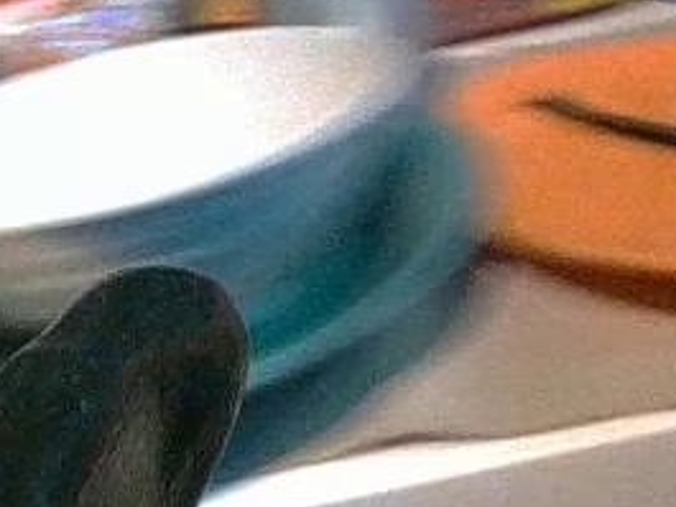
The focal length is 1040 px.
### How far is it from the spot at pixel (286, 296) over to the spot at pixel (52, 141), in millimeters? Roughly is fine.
121 millimeters.

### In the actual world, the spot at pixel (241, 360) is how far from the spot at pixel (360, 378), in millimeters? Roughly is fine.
175 millimeters.

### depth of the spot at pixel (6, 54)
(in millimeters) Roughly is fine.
553 millimeters.

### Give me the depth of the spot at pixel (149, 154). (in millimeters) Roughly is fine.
359 millimeters.

